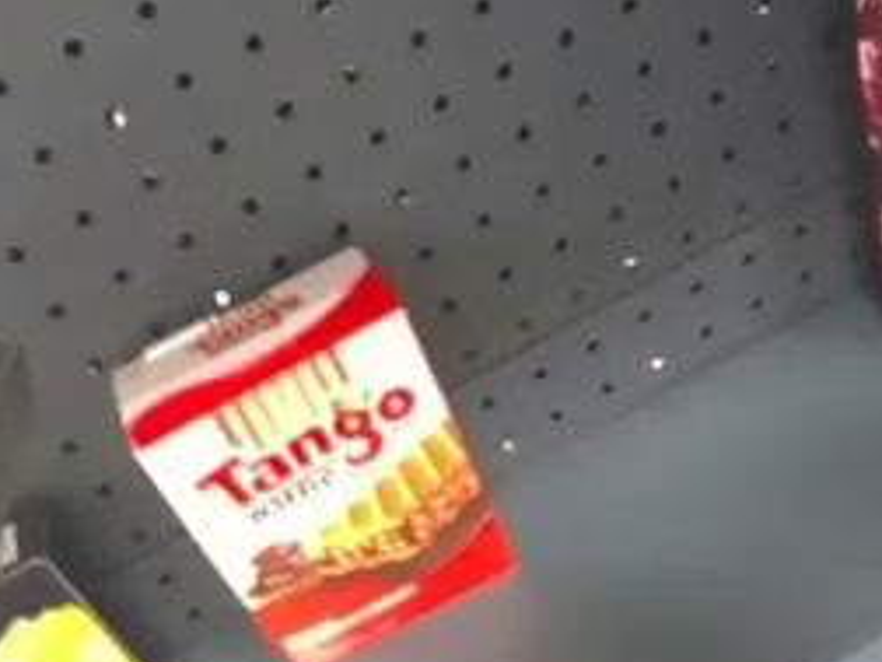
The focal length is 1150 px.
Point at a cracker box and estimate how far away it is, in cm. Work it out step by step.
Location: (299, 446)
Endpoints: (191, 531), (447, 402)
Size in pixels = √((447 − 191)² + (531 − 402)²) = 287 px
True size ≈ 9.6 cm
Distance = focal length × true size / size in pixels = 1150 × 9.6 / 287 = 38.5 cm
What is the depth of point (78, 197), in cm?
35.7
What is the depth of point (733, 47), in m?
0.41
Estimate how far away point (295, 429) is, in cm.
37.0
